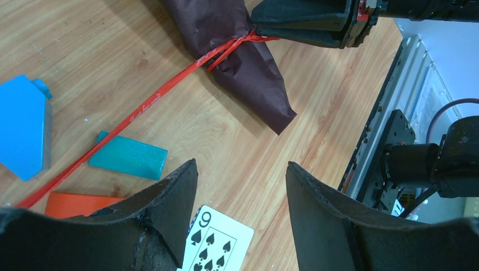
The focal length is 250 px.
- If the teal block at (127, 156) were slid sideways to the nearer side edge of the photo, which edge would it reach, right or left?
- Left.
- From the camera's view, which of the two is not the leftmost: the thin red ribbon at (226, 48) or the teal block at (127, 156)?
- The thin red ribbon.
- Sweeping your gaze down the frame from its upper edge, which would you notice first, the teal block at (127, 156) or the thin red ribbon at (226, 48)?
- The thin red ribbon.
